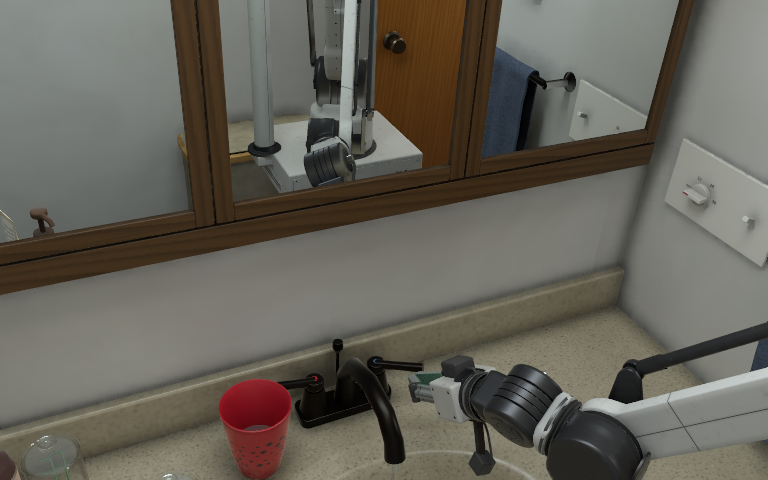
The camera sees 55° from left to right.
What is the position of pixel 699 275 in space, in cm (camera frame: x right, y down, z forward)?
(52.9, 6.0, 122.8)

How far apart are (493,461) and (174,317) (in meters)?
0.477

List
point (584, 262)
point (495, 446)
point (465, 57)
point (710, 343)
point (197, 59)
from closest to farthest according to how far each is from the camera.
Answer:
point (710, 343)
point (197, 59)
point (465, 57)
point (495, 446)
point (584, 262)

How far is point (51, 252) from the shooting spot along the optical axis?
86.0 cm

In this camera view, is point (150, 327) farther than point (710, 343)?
Yes

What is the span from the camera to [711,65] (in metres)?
1.123

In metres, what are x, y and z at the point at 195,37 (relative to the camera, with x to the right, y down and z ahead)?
(-0.206, -0.221, 0.799)

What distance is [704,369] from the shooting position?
4.130 feet

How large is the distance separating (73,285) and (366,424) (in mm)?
486

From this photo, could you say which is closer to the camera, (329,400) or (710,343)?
(710,343)

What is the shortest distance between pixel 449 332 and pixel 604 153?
39.4 centimetres

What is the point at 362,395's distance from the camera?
1.176 m

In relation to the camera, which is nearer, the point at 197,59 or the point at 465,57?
the point at 197,59

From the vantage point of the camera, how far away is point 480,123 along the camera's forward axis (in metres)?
1.032

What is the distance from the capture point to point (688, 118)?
118.4 cm

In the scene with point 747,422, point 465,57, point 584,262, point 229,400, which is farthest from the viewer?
point 584,262

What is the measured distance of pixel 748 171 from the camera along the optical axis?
1099mm

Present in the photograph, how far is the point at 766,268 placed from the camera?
1104mm

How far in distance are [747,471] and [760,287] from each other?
27.9 cm

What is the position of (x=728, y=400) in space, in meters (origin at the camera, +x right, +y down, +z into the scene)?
(0.333, 0.155, 0.708)

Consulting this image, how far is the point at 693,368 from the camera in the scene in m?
1.282

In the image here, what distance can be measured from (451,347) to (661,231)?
0.422 meters

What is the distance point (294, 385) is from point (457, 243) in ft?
1.123
